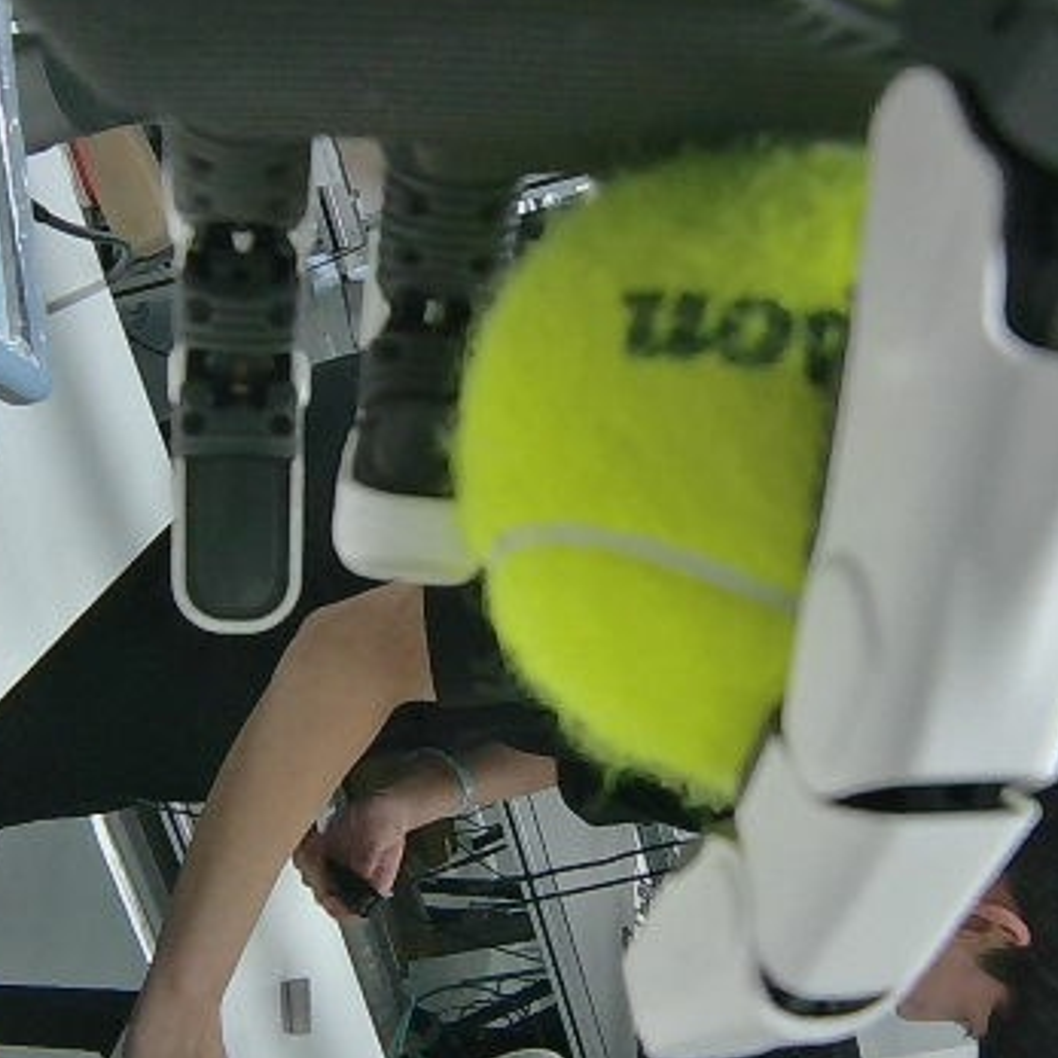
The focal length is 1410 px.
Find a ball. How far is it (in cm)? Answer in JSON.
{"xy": [693, 452], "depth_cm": 10.4}
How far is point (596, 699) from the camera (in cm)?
11.6
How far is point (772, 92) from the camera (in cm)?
9.7
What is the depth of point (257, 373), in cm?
18.2
